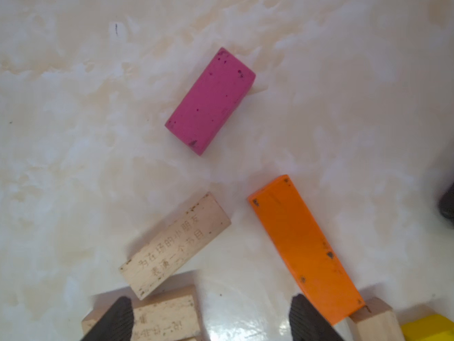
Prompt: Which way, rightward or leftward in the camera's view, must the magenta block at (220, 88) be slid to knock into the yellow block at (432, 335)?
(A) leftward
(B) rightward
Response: B

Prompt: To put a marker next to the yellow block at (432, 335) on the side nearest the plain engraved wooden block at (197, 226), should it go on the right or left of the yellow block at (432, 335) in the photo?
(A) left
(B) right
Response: A

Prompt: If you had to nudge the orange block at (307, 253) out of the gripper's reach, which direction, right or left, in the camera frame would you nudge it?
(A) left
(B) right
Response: B

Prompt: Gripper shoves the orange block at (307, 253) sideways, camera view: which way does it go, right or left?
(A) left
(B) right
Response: B

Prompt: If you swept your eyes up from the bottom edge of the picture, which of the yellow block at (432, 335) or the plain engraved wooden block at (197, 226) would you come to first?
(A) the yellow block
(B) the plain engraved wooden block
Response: A

